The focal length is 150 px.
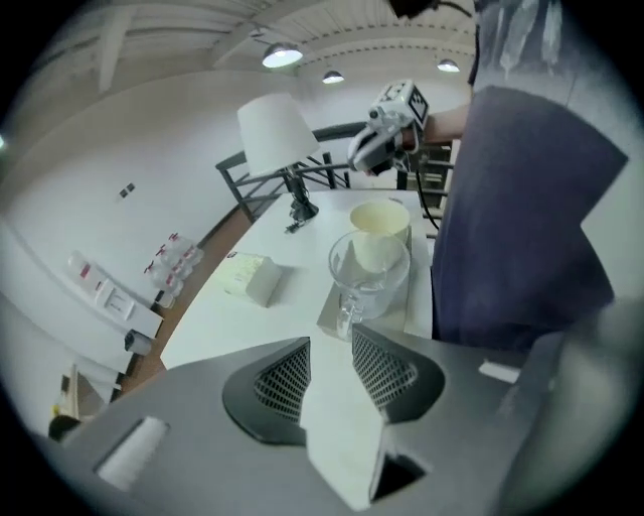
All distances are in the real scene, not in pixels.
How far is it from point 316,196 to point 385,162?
0.389 metres

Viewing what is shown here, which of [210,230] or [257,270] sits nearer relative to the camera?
[257,270]

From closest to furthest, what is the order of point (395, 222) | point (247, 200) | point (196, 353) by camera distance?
point (395, 222) < point (196, 353) < point (247, 200)

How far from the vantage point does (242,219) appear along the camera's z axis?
2372mm

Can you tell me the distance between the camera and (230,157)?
1.009m

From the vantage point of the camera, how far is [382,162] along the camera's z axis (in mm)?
270

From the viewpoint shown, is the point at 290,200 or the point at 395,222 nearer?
the point at 395,222

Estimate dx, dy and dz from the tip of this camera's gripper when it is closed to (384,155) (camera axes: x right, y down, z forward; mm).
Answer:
(87, -214, 101)

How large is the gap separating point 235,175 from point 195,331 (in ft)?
9.415

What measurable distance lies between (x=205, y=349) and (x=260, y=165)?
460mm

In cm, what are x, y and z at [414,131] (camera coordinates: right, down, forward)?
(14.5, -20.4, 18.8)

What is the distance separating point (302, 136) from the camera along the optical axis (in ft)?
1.029

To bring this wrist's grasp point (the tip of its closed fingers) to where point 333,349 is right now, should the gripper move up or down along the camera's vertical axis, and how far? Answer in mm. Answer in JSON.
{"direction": "down", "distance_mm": 108}

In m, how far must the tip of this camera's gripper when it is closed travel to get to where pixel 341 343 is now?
0.165

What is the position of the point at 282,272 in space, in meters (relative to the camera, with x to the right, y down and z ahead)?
(-0.112, 0.044, 0.377)

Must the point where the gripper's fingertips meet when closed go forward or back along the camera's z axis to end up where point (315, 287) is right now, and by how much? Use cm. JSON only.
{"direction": "forward", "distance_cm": 22.0}

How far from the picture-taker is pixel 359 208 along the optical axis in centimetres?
22.6

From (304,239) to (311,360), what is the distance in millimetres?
317

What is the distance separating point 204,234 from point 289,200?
7.427ft

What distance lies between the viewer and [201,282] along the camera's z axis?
1582 millimetres

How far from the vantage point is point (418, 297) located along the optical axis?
0.262 metres

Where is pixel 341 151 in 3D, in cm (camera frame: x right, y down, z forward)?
(36.7, -246.3, 319.5)

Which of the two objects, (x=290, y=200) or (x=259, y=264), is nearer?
(x=259, y=264)

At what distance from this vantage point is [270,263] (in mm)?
324

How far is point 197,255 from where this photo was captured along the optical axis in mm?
1845

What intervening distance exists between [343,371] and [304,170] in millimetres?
1066

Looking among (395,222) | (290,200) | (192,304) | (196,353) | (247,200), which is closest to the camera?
(395,222)
